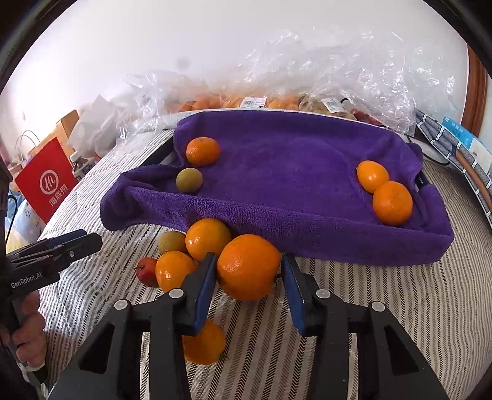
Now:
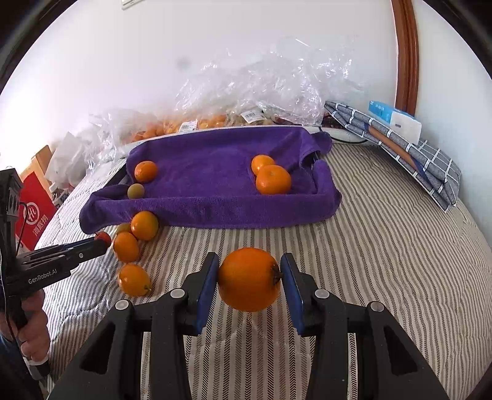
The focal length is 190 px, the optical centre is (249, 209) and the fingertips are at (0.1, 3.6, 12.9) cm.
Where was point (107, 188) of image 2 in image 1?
[145, 169]
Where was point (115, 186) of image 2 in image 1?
[157, 167]
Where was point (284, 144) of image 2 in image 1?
[380, 150]
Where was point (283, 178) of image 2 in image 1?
[409, 204]
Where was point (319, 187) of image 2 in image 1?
[432, 221]
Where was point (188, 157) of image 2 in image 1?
[260, 141]
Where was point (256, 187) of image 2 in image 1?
[374, 209]
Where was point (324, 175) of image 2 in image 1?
[440, 206]
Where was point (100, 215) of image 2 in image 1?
[131, 207]
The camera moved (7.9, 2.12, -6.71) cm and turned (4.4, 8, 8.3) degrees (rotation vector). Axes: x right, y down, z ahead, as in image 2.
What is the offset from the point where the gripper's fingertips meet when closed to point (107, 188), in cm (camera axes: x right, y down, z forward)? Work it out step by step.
Match in image 1: (145, 169)
Lens distortion: too large to triangulate
Depth ≈ 23.8 cm
Right of the camera ≈ -22.7 cm
Down from the camera ≈ -3.3 cm
Offset = (right, down, depth) − fingertips = (-22.7, -3.3, 23.8) − (0.1, 3.6, 12.9) = (-22.8, -6.9, 10.9) cm
If I closed now, would that point be between the fingertips? no
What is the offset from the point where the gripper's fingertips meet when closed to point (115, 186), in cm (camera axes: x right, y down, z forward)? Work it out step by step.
Match in image 1: (157, 167)
Lens distortion: too large to triangulate
Depth ≈ 25.0 cm
Right of the camera ≈ -21.8 cm
Down from the camera ≈ -3.7 cm
Offset = (right, down, depth) − fingertips = (-21.8, -3.7, 25.0) − (0.1, 3.6, 12.9) = (-21.9, -7.3, 12.1) cm
If I closed now, would that point be between the fingertips? no
